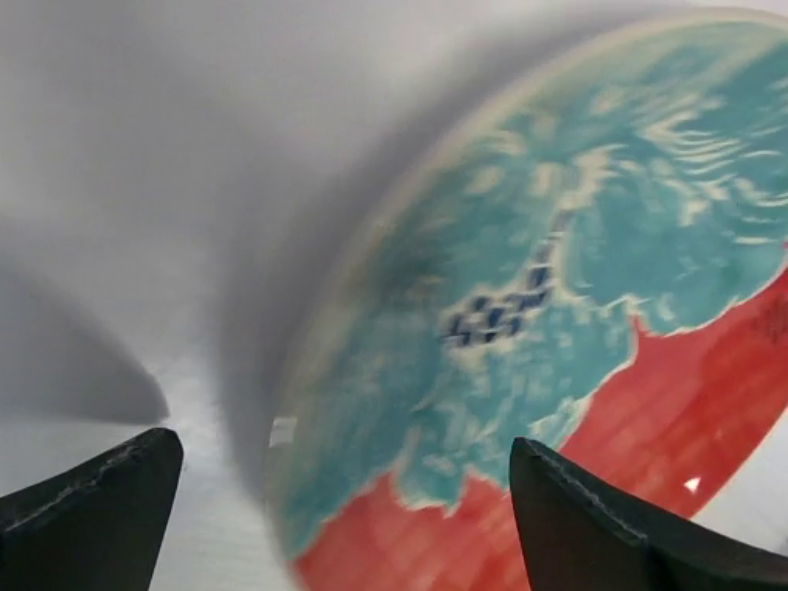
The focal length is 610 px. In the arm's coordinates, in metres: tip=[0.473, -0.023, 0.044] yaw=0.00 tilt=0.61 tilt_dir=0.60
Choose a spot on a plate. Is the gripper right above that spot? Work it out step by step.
Plate: at (608, 276)
Going straight down, the gripper lands at: (300, 399)
Error right in the picture ≈ 0.095 m
Error up in the picture ≈ 0.023 m
Picture right, in the arm's axes = (cos(yaw), sin(yaw)) = (cos(0.00), sin(0.00)) = (1.000, 0.000)
Picture up, in the arm's axes = (-sin(yaw), cos(yaw)) = (0.000, 1.000)
Move = error right × picture right + error up × picture up = 0.095 × (1.000, 0.000) + 0.023 × (0.000, 1.000) = (0.095, 0.023) m
Goal = tip + move = (0.473, -0.023) + (0.095, 0.023) = (0.568, 0.000) m
Distance to move = √(0.095² + 0.023²) = 0.098 m
Lined up (within 0.02 m)? 0.098 ≥ 0.02, so no
